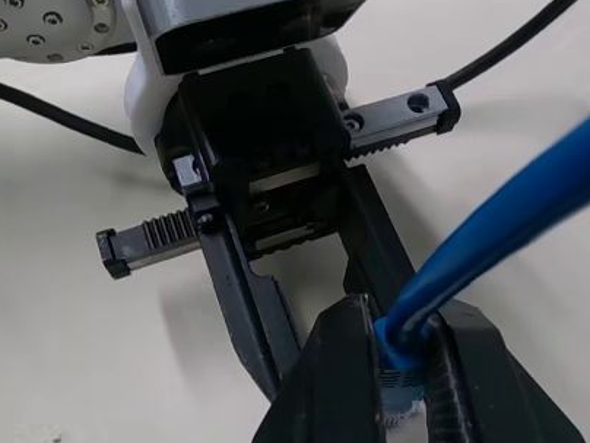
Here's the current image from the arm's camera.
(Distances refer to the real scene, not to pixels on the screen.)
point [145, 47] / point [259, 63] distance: 1.5 inches
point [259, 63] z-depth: 5.4 inches
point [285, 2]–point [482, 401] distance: 2.8 inches
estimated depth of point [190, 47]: 4.2 inches
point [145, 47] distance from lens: 4.2 inches
